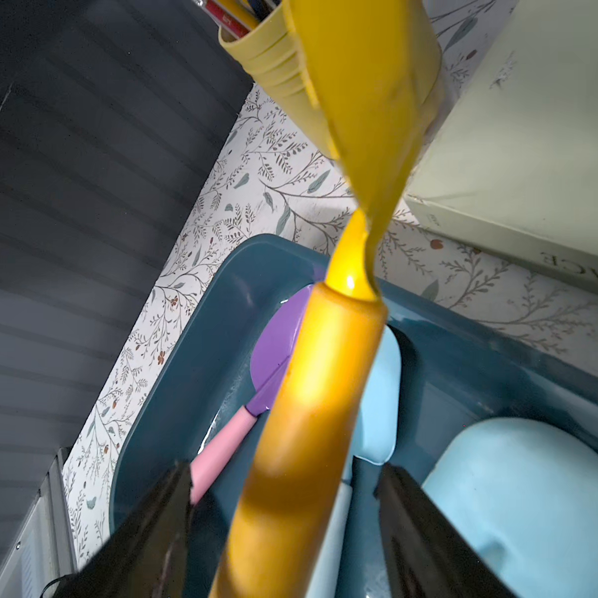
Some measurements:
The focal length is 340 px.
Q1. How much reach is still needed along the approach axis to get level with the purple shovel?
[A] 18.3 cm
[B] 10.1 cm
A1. [A]

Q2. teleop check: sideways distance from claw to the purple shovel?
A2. Left 1.1 cm

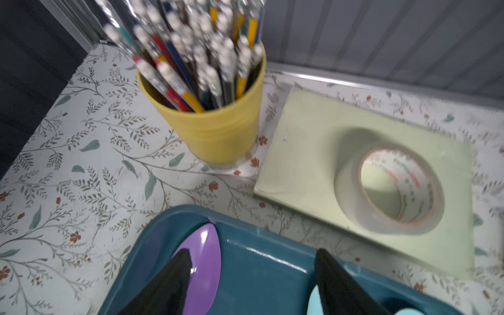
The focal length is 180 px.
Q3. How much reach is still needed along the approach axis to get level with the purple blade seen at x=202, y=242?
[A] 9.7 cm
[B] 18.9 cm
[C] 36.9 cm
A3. [A]

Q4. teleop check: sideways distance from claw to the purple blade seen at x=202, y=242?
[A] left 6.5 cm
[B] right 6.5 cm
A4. [A]

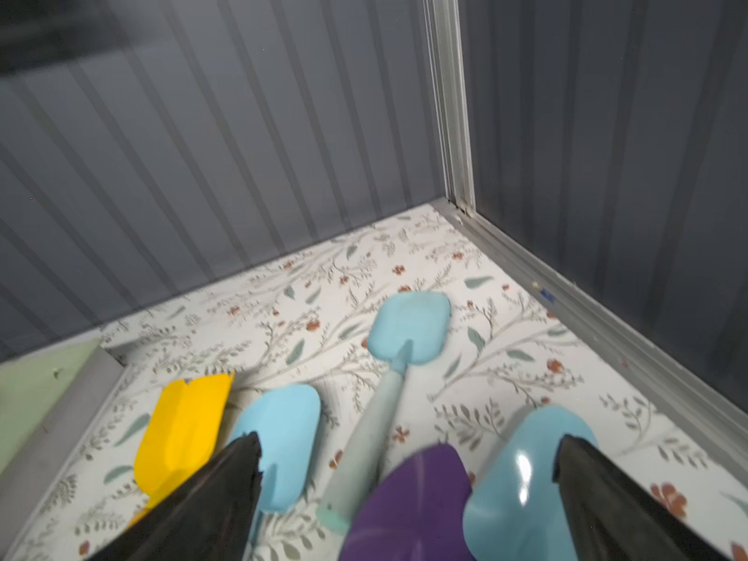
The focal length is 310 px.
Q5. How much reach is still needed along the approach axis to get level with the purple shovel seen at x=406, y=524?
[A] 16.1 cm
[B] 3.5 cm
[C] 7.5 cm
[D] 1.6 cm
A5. [B]

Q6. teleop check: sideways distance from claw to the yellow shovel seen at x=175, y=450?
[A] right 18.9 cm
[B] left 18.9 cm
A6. [B]

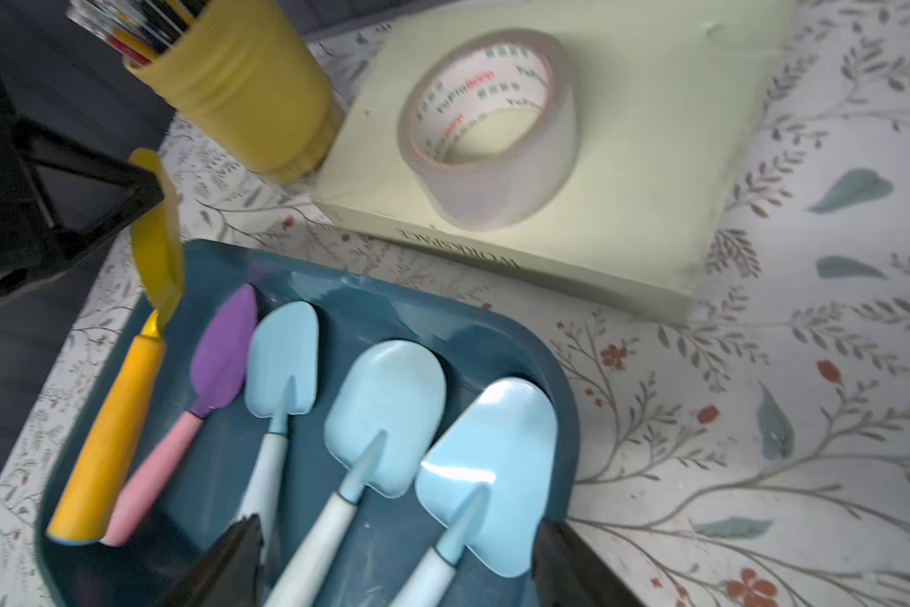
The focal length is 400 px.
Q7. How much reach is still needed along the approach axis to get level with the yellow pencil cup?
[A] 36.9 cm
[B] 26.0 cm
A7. [B]

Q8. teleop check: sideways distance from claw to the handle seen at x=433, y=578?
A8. Right 1.5 cm

